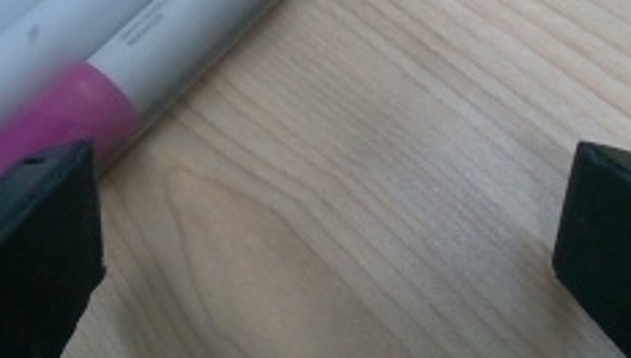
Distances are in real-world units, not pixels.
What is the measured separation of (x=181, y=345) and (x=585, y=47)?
103 millimetres

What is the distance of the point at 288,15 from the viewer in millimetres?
136

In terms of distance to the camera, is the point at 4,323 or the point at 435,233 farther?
the point at 435,233

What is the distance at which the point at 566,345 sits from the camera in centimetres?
10.4

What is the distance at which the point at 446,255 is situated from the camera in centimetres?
11.1

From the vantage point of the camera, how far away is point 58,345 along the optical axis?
0.08 m

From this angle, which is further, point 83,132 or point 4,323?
point 83,132

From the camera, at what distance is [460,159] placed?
119 mm

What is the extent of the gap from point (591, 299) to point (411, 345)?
29mm

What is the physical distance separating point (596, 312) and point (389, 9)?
0.08m

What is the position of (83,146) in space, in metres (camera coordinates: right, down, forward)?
(-0.035, -0.005, 0.086)

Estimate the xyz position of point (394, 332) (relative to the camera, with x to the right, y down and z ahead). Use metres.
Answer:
(0.013, 0.026, 0.105)

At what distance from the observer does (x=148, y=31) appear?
116 millimetres

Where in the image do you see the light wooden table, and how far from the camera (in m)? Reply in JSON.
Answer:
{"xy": [514, 25], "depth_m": 0.133}

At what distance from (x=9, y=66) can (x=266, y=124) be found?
2.00 inches

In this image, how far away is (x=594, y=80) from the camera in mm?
127

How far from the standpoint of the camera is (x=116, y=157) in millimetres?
120
